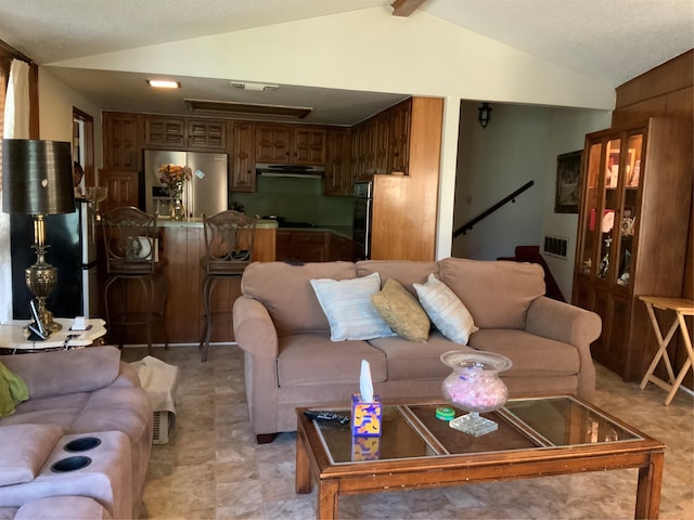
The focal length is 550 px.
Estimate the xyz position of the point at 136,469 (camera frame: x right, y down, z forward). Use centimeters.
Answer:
(-78, 78, 204)

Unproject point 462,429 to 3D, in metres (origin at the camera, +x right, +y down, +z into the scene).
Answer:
(0.46, 0.67, 2.17)

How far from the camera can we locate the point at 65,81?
4.72 m

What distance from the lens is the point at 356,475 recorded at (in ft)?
5.94

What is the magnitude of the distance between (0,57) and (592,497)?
412 centimetres

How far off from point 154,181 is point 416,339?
15.0ft

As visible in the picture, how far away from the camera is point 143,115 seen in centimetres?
658

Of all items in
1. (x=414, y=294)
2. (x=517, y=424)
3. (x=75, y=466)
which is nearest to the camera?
(x=75, y=466)

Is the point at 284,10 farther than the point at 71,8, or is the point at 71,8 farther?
the point at 284,10

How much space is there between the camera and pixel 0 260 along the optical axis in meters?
3.41

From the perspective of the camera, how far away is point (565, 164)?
5797 mm

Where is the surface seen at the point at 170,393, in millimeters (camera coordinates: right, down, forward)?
(-936, 711, 2922)

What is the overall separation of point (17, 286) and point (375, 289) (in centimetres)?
227

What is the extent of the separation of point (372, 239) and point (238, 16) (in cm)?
213

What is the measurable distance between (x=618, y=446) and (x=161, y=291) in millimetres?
3595

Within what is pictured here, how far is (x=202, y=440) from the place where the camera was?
2928 millimetres

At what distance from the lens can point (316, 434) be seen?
2.09 m

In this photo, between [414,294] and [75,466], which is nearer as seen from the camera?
[75,466]

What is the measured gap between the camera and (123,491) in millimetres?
1710

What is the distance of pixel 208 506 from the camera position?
2328 millimetres

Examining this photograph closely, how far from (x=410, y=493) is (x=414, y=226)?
9.47 feet

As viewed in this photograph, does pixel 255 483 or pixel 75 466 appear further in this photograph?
pixel 255 483

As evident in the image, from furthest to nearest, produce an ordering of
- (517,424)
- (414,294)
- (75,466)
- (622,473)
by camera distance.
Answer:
(414,294), (622,473), (517,424), (75,466)
